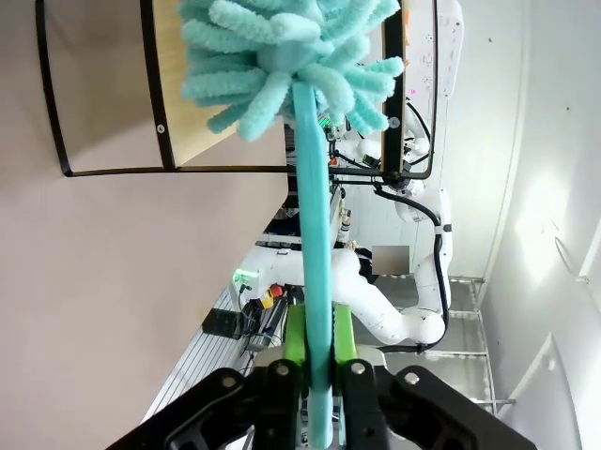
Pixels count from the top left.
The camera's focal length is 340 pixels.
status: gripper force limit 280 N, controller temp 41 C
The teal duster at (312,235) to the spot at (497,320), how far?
12.8 ft
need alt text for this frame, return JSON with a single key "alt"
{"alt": "Wrist camera view of a gripper holding a teal fluffy duster, with white robot arms in the background"}
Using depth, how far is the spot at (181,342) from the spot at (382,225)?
11.3 ft
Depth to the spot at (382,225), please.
12.6 ft
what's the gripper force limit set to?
The gripper force limit is 280 N.
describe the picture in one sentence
A black gripper with green pads holds a teal duster by its handle in front of a black-framed rack, with white robot arms and cabling behind it.
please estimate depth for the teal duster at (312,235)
0.4 ft
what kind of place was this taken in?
It looks like a robotics lab or workshop with pale walls.
